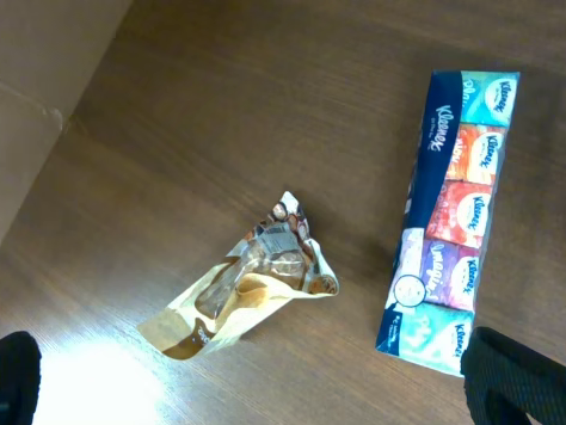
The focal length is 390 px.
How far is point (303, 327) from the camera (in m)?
0.41
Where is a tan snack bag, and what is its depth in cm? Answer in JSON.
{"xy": [275, 270], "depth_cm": 38.0}
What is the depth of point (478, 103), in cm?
34.1
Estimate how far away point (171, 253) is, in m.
0.48
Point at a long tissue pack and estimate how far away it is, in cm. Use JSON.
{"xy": [426, 326], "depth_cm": 31.9}
